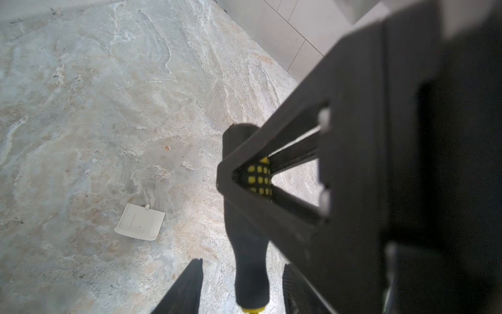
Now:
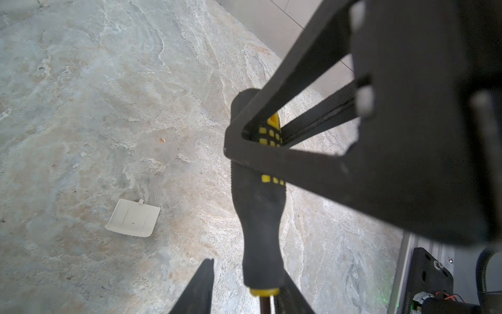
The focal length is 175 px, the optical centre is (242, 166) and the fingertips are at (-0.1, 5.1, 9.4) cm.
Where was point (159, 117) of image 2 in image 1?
[165, 125]
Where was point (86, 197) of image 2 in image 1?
[97, 202]
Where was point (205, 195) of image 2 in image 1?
[207, 202]
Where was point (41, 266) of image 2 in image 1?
[56, 265]
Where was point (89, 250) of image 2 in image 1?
[99, 251]
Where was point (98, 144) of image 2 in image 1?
[108, 151]
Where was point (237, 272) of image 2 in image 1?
[235, 275]
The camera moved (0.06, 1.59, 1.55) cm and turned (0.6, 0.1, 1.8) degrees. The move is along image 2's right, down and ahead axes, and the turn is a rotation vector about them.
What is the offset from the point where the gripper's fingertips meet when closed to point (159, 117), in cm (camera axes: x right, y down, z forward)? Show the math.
In image 1: (165, 125)
Lens distortion: small
Without the rotation = (165, 125) rotated by (-0.6, -0.1, -1.8) degrees = (164, 129)
Disparity in y = 129 - 117 = 12 px
Pixels from centre = 129 - 166 = -37 px
Depth = (focal length · move down - pixels from centre · move ahead) / disparity = (175 · 1.59 - (-37) · 1.55) / 12 = (278.25 - (-57.35)) / 12 = 335.6 / 12 = 28.0 cm
Right of the camera ≈ -13.3 cm
Down from the camera ≈ -7.4 cm
From the fingertips = (right, down, depth) - fingertips = (-13.3, -7.4, 28.0) - (-0.1, 5.1, 9.4) = (-13.2, -12.5, 18.6) cm
Between the fingers? no
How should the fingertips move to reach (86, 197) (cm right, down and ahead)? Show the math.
In image 1: (97, 202)
Lens distortion: small, but non-square pixels can throw off triangulation
Estimated depth ≈ 20.8 cm
Right of the camera ≈ -18.5 cm
Down from the camera ≈ 3.4 cm
From the fingertips = (right, down, depth) - fingertips = (-18.5, 3.4, 20.8) - (-0.1, 5.1, 9.4) = (-18.4, -1.7, 11.4) cm
Between the fingers? no
